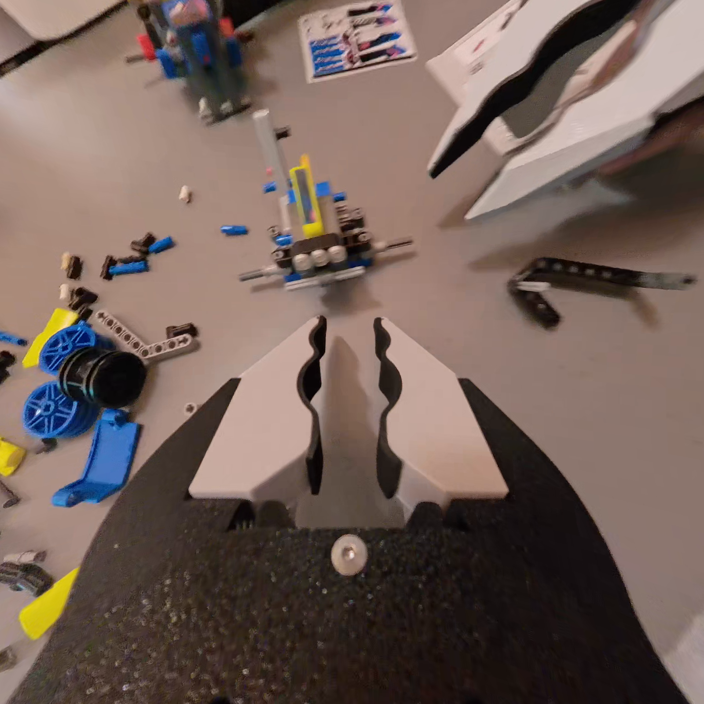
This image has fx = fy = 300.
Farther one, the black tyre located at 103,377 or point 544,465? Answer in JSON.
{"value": "black tyre located at 103,377"}

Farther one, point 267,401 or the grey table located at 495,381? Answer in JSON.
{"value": "grey table located at 495,381"}

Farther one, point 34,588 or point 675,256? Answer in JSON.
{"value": "point 675,256"}

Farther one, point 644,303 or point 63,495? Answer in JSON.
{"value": "point 644,303"}

